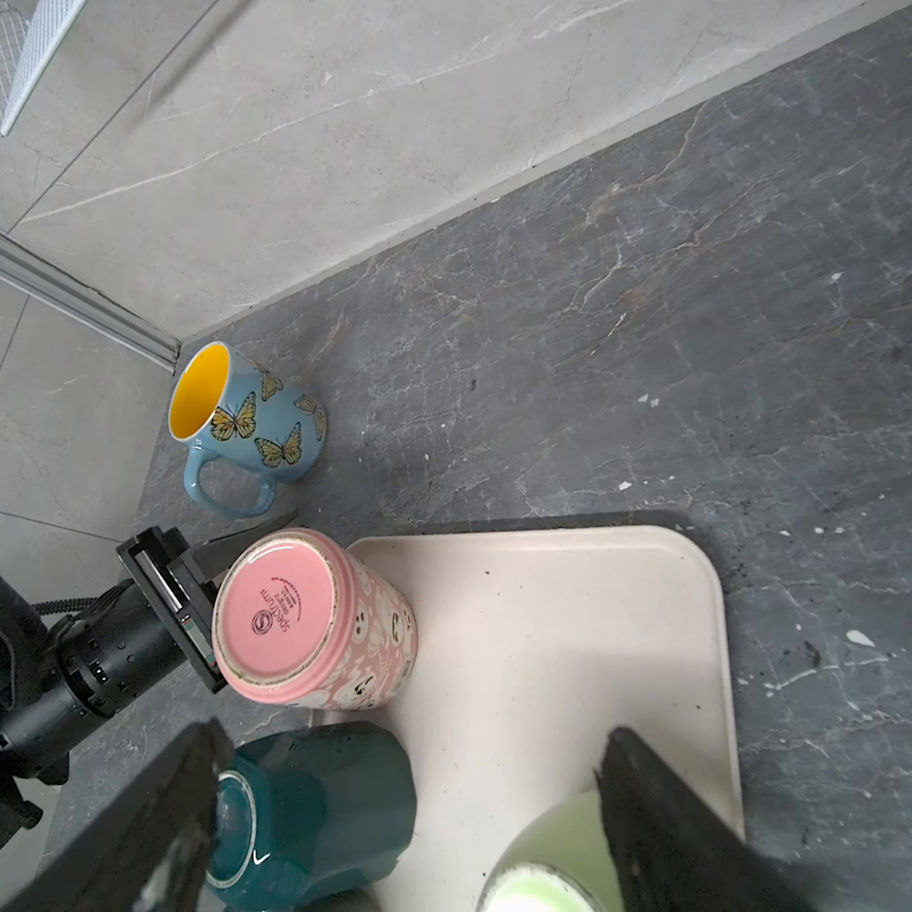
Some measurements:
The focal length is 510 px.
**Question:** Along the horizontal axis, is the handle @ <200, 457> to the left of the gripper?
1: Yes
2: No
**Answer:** 1

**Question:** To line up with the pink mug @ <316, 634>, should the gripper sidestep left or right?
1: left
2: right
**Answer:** 1

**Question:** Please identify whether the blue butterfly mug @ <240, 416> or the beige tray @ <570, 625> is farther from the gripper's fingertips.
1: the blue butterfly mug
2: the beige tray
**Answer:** 1

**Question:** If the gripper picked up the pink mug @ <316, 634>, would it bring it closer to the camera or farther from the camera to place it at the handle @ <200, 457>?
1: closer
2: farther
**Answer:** 2

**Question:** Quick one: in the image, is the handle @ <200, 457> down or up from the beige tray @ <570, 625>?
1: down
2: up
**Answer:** 2

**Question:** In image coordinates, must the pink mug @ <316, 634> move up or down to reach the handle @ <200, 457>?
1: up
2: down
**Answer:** 1

